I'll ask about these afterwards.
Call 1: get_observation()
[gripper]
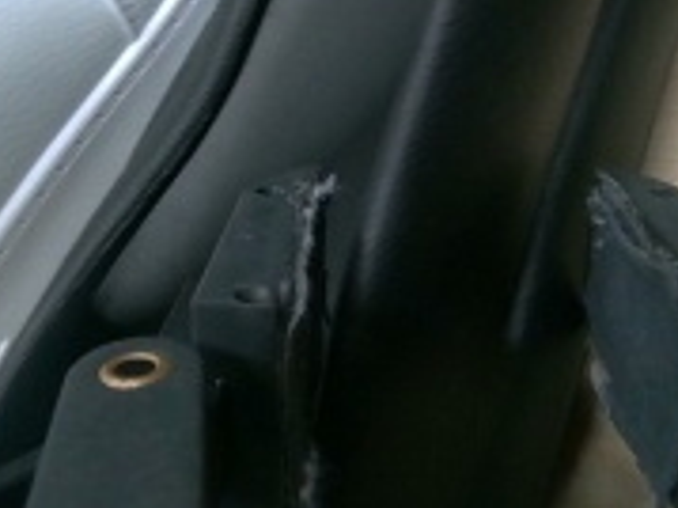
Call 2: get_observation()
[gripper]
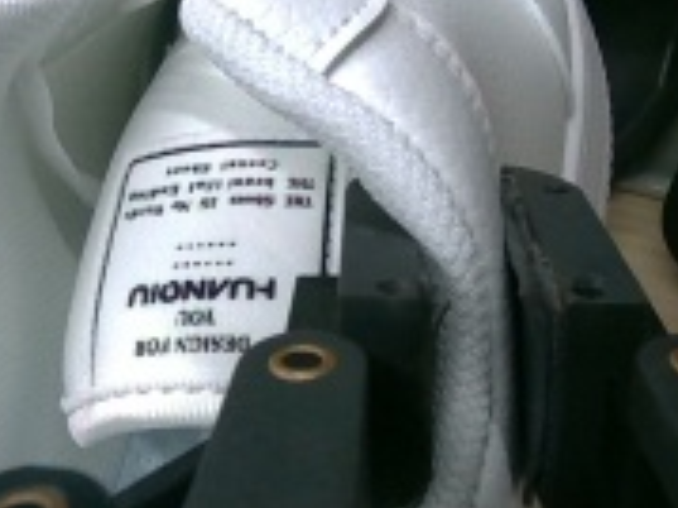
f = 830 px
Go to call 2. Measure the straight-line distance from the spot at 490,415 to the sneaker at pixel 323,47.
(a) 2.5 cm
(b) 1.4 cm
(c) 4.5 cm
c
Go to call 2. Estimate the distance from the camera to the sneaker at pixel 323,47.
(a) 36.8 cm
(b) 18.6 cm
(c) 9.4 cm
c
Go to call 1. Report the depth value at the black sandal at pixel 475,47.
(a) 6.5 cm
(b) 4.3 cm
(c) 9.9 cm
c
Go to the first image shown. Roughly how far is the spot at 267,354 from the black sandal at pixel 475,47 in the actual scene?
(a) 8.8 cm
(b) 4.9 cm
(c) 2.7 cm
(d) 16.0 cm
b
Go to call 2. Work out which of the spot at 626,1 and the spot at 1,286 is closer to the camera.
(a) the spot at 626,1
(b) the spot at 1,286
b
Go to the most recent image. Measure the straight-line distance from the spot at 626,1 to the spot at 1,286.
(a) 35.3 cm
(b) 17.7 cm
a
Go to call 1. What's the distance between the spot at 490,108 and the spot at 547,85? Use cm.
1.0 cm
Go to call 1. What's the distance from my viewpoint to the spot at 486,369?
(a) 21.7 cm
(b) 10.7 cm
b
